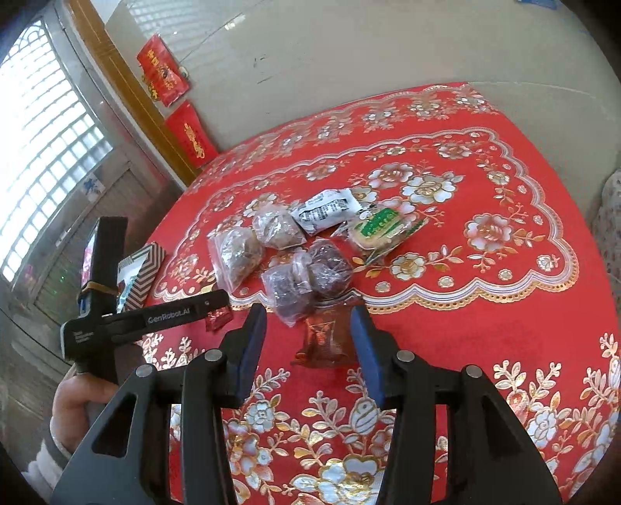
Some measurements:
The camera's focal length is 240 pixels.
Prompt: From the viewpoint of this shot, is pixel column 374, row 55 under 0.7m away?
Response: yep

Prompt: How much depth separates pixel column 293, row 273 from pixel column 192, row 241? A rough figure will do.
Response: 0.21m

Prompt: Please tell me the depth of pixel column 311, row 202 as seen from the camera. A rough figure will do.
Response: 0.27m

Prompt: How far from pixel column 374, row 55 is pixel column 212, row 244? A rough figure will do.
Response: 0.59m

